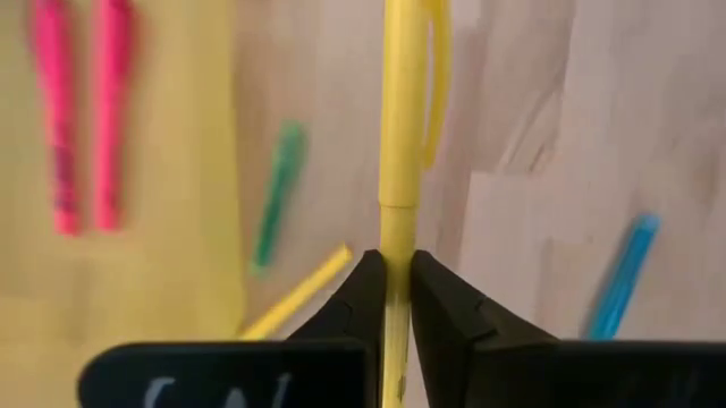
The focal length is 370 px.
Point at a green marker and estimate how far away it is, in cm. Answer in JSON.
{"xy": [290, 147], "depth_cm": 20.8}
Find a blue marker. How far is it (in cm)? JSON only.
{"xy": [610, 307], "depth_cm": 20.5}
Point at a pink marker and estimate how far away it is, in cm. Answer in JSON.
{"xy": [107, 188], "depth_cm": 20.7}
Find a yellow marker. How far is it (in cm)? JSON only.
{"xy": [315, 281], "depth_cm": 20.5}
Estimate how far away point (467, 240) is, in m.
0.208
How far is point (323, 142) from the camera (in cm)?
20.8
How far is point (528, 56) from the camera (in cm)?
20.6
